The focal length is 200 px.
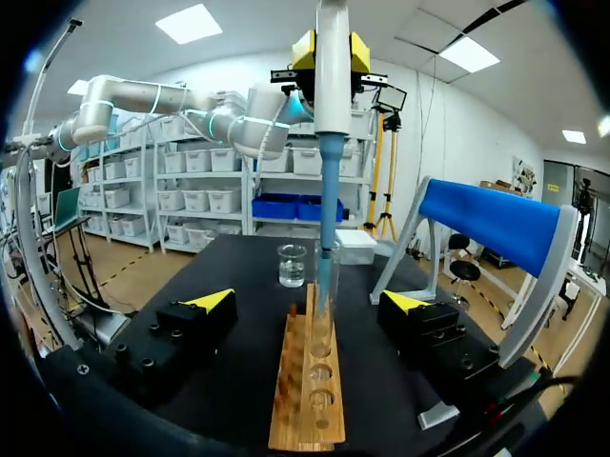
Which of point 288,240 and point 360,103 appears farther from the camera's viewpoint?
point 360,103

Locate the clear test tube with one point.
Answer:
[331, 276]

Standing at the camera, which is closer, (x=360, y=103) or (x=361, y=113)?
(x=361, y=113)

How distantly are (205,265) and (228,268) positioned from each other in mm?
71

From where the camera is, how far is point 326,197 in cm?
13.4

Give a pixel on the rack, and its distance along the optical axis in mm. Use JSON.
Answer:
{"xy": [307, 394], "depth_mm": 126}

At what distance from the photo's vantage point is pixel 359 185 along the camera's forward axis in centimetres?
228.9

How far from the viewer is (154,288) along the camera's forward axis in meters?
1.358

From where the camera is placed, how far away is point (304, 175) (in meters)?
1.761

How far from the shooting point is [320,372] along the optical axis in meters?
0.157

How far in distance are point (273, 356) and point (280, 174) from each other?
1644 millimetres

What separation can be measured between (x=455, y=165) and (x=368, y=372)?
3.071m

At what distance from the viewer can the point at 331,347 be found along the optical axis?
0.604 ft

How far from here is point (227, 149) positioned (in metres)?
1.737

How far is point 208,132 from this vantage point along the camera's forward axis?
486 millimetres

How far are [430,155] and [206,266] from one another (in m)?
2.786

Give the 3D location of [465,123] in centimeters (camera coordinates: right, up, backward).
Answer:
(239.1, 151.5, -209.3)

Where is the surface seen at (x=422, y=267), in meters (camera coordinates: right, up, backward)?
(1.391, -0.549, -2.145)

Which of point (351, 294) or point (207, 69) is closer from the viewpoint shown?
point (351, 294)
